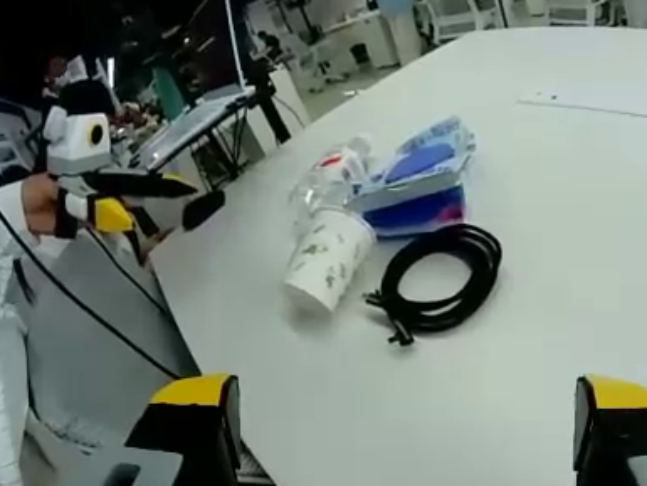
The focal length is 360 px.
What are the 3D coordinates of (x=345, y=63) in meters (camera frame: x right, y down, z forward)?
(0.218, -2.507, 4.538)

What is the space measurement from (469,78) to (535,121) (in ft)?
0.932

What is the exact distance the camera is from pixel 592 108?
0.365 m

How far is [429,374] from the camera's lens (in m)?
0.230

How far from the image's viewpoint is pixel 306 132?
0.763m

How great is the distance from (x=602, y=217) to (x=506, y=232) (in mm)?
93

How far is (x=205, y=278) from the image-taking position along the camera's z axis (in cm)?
47.4

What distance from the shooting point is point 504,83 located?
1.779ft

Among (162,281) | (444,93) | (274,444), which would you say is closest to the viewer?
(274,444)

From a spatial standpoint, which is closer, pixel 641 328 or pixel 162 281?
pixel 641 328

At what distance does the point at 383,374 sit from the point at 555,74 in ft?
1.952

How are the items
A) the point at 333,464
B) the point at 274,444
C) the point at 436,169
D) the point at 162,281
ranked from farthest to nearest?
1. the point at 162,281
2. the point at 436,169
3. the point at 274,444
4. the point at 333,464

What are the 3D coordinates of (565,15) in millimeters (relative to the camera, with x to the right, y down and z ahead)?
(1735, -1738, 1808)

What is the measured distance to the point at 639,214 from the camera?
0.219m

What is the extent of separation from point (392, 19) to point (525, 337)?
379.7cm

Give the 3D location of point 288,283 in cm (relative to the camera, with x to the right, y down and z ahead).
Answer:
(-3.0, 3.3, 29.5)

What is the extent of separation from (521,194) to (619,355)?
200 millimetres

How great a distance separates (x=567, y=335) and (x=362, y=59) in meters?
5.044

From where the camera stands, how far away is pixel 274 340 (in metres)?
0.326

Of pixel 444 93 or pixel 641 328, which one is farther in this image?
pixel 444 93

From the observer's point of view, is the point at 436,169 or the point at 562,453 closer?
the point at 562,453

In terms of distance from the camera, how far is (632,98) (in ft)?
1.108

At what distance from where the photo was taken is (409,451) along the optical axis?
0.636 ft
